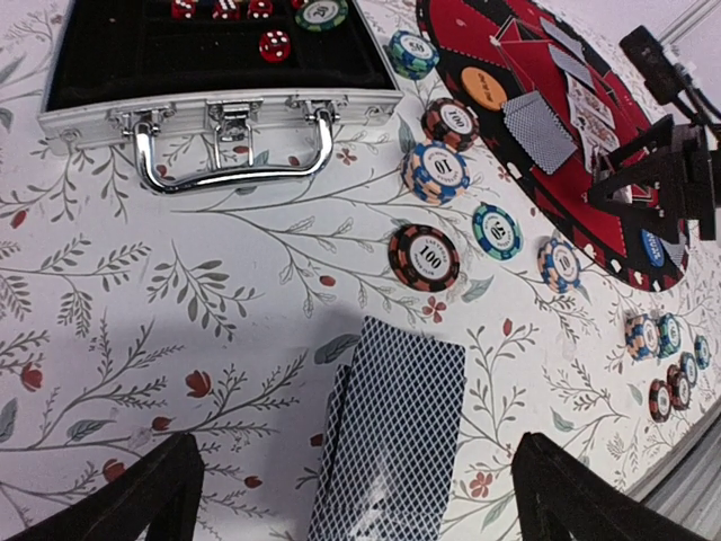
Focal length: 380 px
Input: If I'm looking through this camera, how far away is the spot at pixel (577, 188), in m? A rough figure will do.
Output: The depth is 0.30 m.
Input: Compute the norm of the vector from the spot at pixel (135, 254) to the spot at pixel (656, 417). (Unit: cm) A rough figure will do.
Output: Just about 40 cm.
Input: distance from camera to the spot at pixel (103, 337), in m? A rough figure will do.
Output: Close to 0.14 m.
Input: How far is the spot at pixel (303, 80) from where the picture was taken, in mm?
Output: 187 mm from the camera.
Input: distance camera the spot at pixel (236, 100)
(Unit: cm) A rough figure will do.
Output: It's roughly 17 cm from the lens.
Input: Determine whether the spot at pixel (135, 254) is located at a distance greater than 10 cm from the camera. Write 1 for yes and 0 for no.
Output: 1
